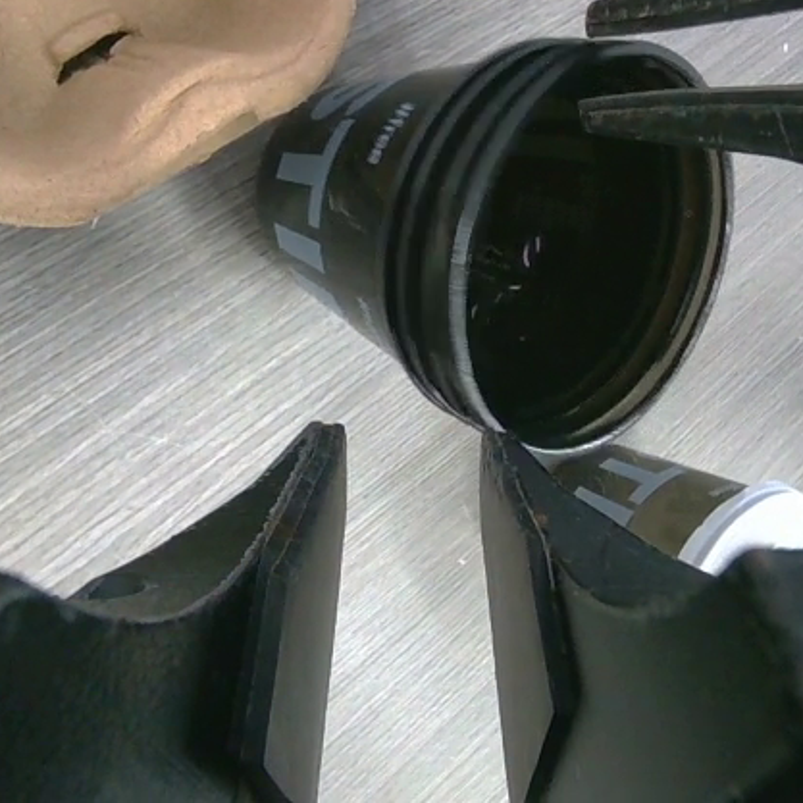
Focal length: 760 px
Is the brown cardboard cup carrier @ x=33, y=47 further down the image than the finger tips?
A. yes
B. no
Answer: B. no
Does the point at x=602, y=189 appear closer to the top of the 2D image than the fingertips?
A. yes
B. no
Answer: A. yes
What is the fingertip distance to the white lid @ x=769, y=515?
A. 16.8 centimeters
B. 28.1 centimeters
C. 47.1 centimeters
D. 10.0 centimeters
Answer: A. 16.8 centimeters
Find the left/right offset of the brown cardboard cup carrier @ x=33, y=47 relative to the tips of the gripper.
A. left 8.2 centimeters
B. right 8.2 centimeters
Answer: A. left 8.2 centimeters
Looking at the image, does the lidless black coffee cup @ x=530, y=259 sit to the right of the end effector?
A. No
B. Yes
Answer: B. Yes
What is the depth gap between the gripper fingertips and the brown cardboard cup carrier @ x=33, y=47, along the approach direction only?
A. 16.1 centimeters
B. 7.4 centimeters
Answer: B. 7.4 centimeters
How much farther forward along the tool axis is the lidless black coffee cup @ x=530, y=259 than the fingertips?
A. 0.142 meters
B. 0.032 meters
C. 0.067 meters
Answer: C. 0.067 meters
